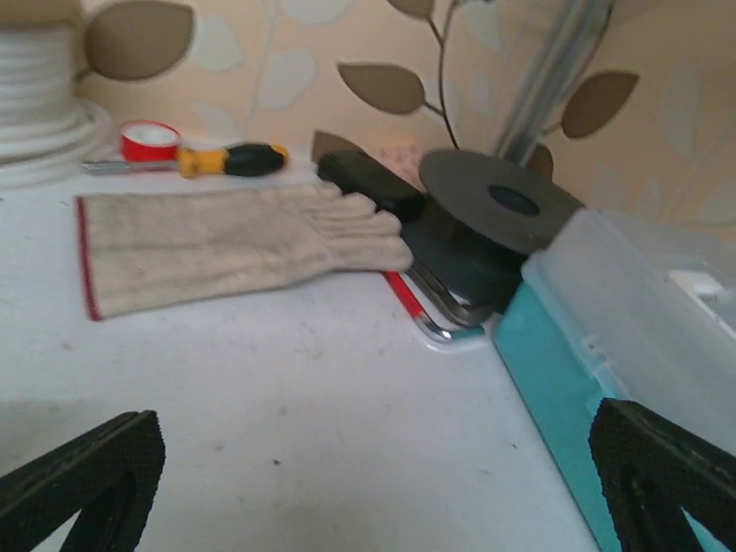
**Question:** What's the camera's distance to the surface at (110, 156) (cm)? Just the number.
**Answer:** 40.0

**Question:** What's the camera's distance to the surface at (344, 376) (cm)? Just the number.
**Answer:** 29.5

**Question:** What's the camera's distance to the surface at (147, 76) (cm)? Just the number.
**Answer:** 45.3

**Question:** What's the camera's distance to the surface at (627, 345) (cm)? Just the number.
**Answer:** 25.2

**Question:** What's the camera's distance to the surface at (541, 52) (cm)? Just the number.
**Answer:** 46.6

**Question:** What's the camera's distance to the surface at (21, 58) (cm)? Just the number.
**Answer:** 30.5

